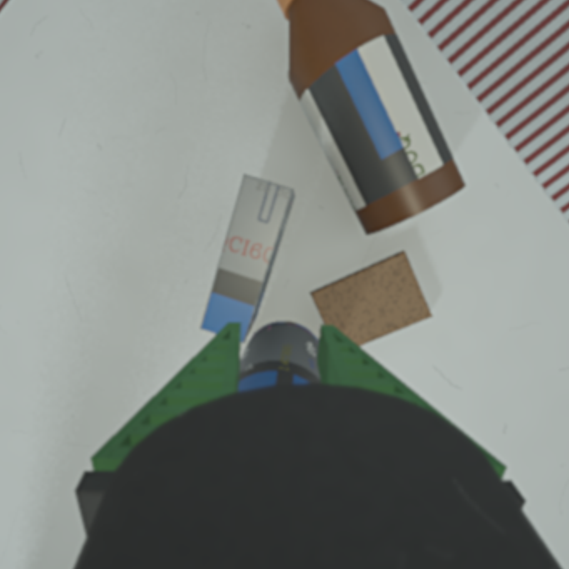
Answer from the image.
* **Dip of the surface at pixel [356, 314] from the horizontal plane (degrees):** 0°
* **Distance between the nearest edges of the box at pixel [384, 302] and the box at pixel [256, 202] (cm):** 2.8 cm
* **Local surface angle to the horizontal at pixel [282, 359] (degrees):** 90°
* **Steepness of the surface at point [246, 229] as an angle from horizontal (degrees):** 0°
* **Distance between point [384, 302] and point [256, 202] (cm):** 10.7 cm
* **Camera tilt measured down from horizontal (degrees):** 80°
